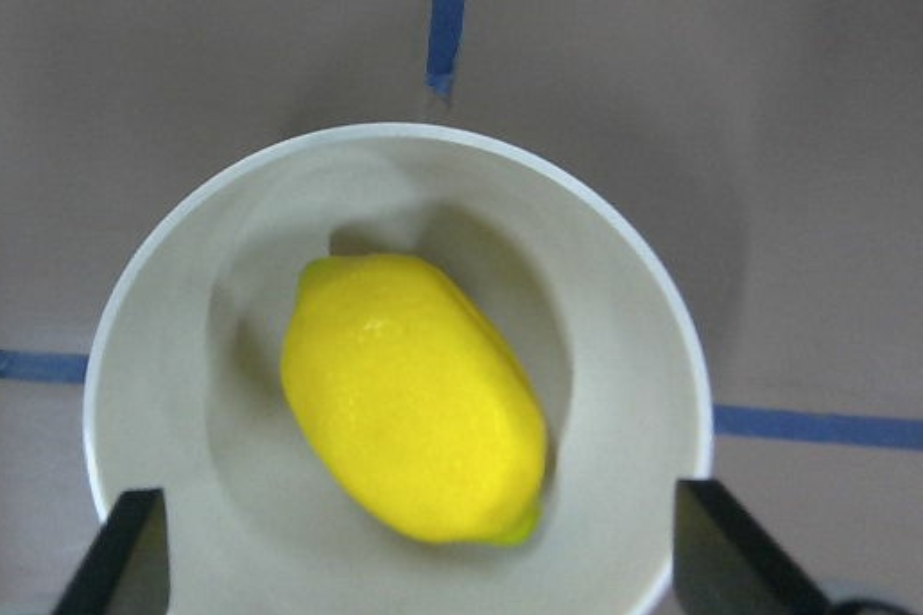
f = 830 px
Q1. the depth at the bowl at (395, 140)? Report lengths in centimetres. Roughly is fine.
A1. 19

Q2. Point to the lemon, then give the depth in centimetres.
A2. (413, 397), 21cm

